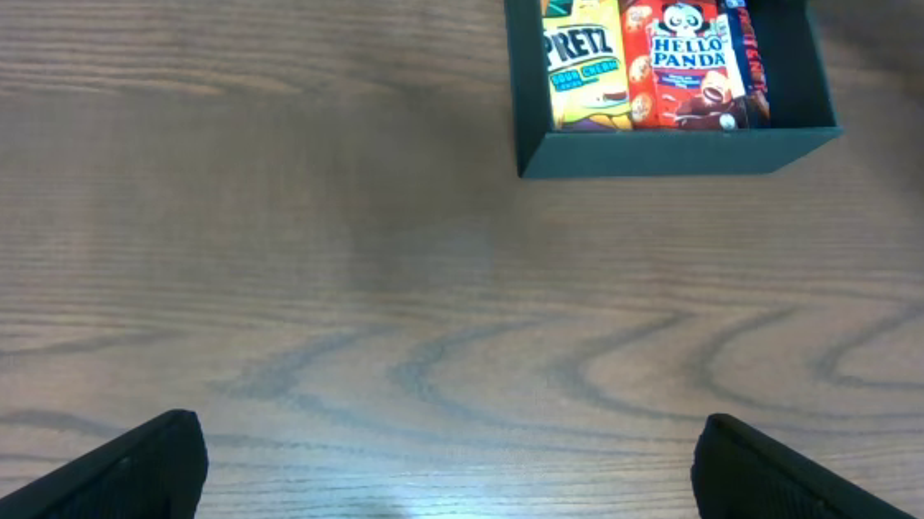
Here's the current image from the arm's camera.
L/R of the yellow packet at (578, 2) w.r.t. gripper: right
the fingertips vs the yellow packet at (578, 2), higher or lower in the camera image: lower
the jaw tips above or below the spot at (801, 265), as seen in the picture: below
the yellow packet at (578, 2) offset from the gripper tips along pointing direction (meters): 0.38
